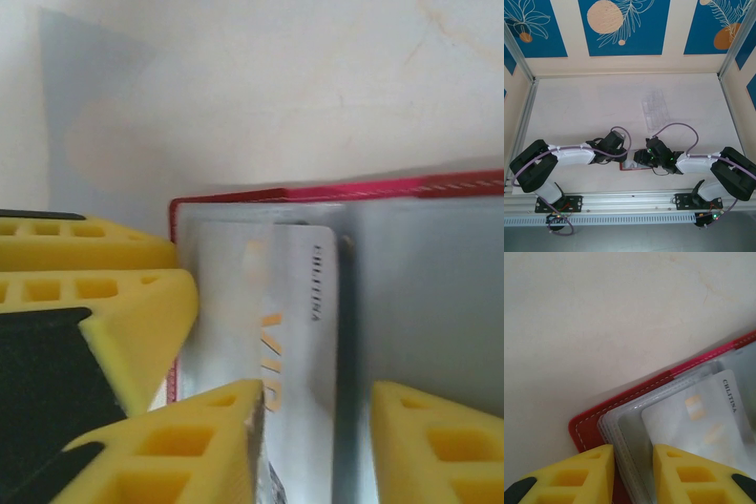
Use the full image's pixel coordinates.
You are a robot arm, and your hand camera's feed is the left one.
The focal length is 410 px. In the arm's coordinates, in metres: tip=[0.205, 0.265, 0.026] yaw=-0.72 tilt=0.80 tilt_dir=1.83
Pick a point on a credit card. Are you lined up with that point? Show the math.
Credit card: at (294, 315)
Where the gripper would land if lowered vertically: (338, 390)
Error right in the picture ≈ -0.015 m
Error up in the picture ≈ 0.017 m
Picture right, in the arm's axes = (cos(yaw), sin(yaw)) = (cos(-0.72), sin(-0.72)) = (0.752, -0.659)
Picture up, in the arm's axes = (-sin(yaw), cos(yaw)) = (0.659, 0.752)
Move = error right · picture right + error up · picture up = -0.015 · (0.752, -0.659) + 0.017 · (0.659, 0.752) = (0.000, 0.023) m
New position = tip + move = (0.205, 0.265) + (0.000, 0.023) = (0.205, 0.288) m
Length of the move = √(0.000² + 0.023²) = 0.023 m
Lined up (within 0.02 m)? 0.023 ≥ 0.02, so no
